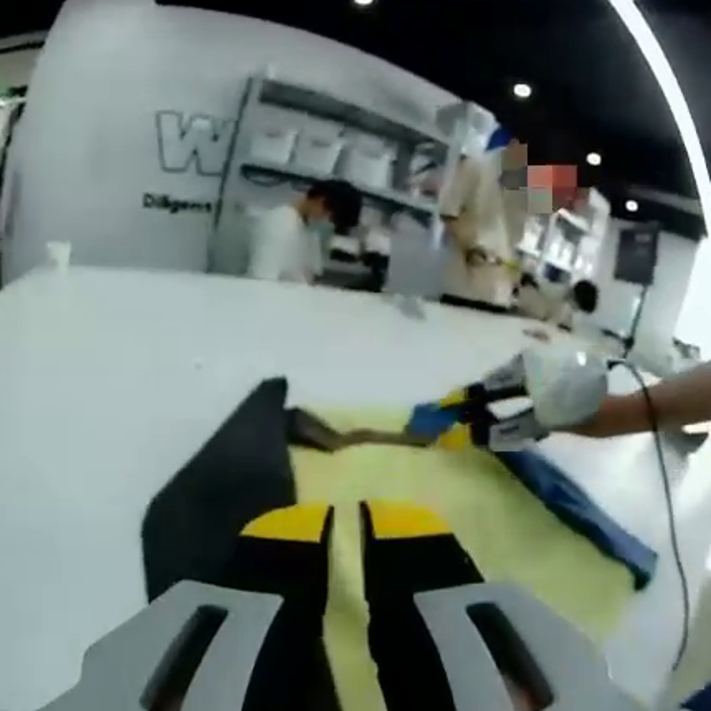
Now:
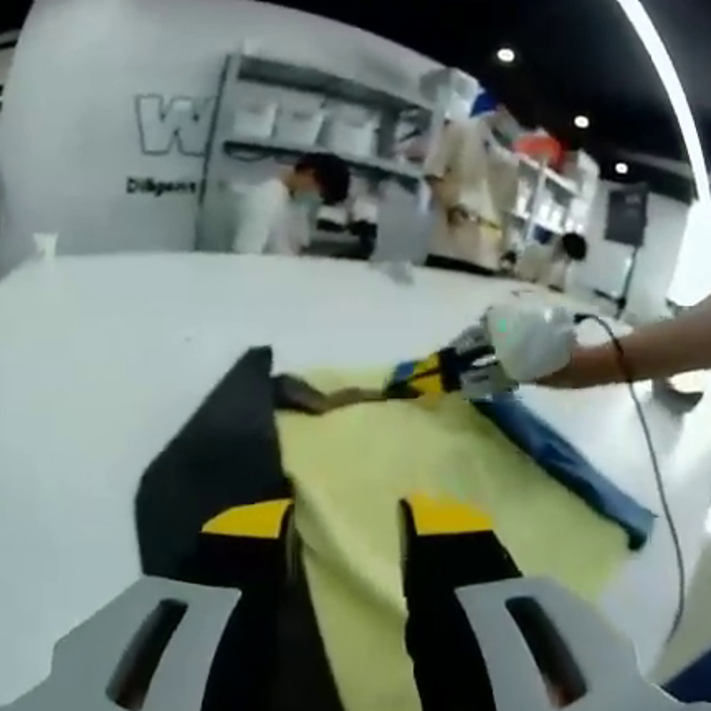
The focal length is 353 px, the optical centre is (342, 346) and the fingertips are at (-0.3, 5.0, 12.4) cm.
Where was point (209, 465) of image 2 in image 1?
[221, 497]
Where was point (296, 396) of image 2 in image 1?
[309, 431]
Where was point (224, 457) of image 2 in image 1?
[237, 488]
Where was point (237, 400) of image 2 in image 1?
[251, 431]
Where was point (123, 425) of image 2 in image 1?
[132, 448]
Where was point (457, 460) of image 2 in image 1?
[471, 506]
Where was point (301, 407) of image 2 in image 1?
[313, 444]
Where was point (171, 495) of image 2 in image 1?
[181, 524]
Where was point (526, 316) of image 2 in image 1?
[560, 362]
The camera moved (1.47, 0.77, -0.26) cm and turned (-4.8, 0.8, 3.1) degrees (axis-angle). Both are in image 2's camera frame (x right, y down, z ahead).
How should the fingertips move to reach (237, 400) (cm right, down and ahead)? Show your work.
Match in image 1: (251, 431)
Lens distortion: too large to triangulate
Depth by eye ≈ 32.4 cm
Right of the camera ≈ -10.0 cm
Down from the camera ≈ 5.2 cm
From the fingertips = (right, down, depth) − fingertips = (-10.0, 5.2, 32.4) − (-0.3, 5.0, 12.4) = (-9.7, 0.2, 20.0) cm
Would the fingertips close on that exact spot? no
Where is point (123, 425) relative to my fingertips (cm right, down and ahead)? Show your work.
Match in image 1: (132, 448)
Lens distortion: too large to triangulate
Depth by eye ≈ 27.7 cm
Right of the camera ≈ -20.4 cm
Down from the camera ≈ 7.4 cm
From the fingertips = (right, down, depth) − fingertips = (-20.4, 7.4, 27.7) − (-0.3, 5.0, 12.4) = (-20.1, 2.4, 15.3) cm
Would the fingertips close on that exact spot? no
